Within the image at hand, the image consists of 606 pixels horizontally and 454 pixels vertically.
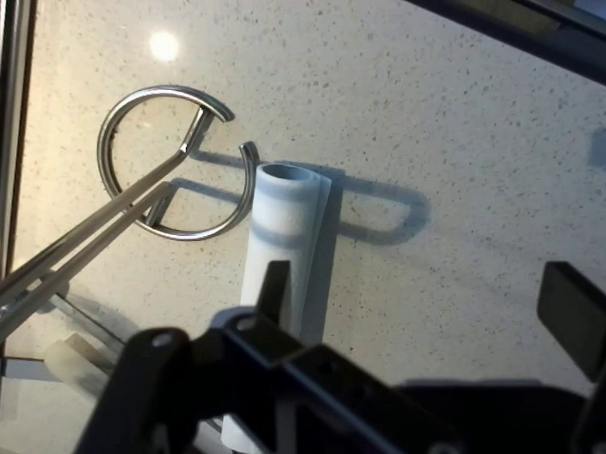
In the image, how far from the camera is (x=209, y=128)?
394 millimetres

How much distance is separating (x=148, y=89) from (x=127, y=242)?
0.488 feet

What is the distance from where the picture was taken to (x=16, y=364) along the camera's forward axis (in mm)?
522

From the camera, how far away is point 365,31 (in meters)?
0.349

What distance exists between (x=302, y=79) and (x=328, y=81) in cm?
2.1

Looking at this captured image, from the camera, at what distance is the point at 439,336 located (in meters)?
0.452

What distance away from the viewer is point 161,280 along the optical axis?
46.2 cm

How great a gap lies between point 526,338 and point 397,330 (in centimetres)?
12.5

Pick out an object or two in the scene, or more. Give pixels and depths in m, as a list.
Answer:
- stand [80,232]: 0.253 m

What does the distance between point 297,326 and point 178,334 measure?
354 mm

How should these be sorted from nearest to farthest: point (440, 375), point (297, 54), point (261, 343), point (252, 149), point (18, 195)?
point (261, 343) → point (297, 54) → point (252, 149) → point (18, 195) → point (440, 375)

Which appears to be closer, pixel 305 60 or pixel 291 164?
pixel 305 60

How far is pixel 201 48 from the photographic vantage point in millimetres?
369

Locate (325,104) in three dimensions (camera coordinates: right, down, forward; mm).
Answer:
(18, -99, 375)

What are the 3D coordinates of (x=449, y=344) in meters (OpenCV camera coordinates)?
(0.146, 0.117, 0.454)

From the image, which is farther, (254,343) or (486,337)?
(486,337)

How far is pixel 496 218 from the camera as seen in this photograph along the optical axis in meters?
0.396

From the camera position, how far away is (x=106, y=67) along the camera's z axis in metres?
0.383
